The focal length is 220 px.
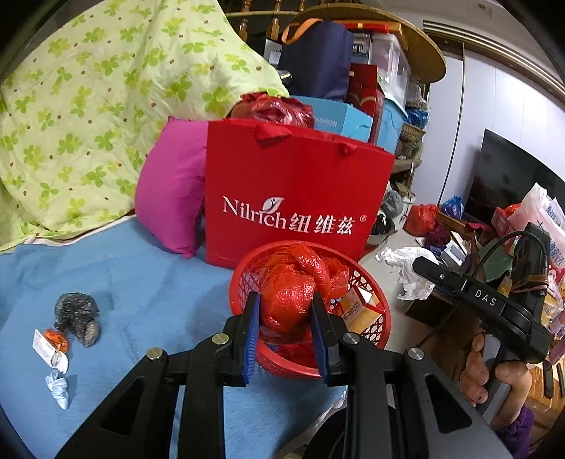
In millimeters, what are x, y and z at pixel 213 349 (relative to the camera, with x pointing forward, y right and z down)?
(70, -25, 39)

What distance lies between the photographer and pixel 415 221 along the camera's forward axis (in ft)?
5.56

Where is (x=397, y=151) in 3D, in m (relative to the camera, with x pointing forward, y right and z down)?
(1.289, 0.823, -0.648)

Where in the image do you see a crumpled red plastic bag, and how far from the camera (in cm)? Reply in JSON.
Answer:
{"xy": [291, 286], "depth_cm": 12.1}

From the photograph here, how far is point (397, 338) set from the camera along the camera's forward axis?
2.736ft

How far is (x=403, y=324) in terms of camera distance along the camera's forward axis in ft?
2.97

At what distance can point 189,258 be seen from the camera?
51.5 cm

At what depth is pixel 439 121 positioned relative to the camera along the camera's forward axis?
1478 mm

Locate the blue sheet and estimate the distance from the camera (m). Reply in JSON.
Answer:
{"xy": [141, 290], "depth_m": 0.393}

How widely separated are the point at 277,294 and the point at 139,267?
484 millimetres

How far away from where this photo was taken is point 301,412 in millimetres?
259

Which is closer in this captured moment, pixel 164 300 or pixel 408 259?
pixel 408 259

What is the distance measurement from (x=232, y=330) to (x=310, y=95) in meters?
0.75

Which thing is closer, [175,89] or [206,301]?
[206,301]

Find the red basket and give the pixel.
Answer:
(367, 332)

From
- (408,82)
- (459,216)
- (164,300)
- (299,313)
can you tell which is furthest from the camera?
(459,216)

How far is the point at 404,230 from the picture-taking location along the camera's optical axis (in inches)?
71.44

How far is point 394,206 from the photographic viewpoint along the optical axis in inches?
55.75

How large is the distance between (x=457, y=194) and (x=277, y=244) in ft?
7.53

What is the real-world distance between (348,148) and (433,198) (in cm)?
216.2
